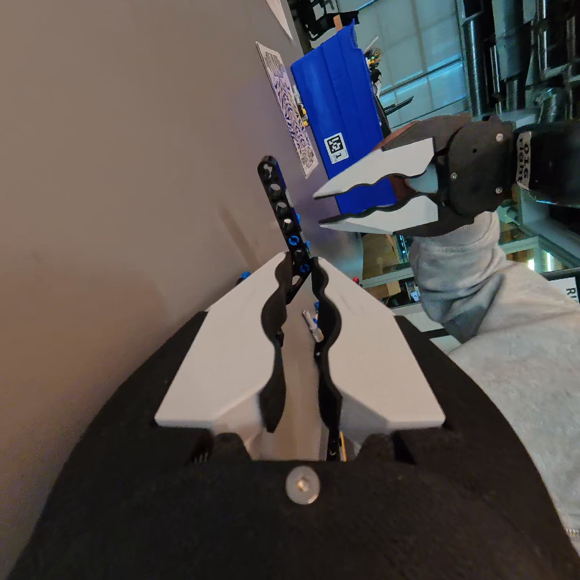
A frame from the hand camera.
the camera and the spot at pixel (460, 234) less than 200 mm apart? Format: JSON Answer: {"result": false}
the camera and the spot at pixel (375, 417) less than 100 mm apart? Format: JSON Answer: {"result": true}
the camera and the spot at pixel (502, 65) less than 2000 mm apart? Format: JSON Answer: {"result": false}
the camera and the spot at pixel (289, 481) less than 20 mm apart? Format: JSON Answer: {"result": false}
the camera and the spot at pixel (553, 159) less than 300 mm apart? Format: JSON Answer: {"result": true}
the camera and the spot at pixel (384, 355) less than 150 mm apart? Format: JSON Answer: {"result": true}
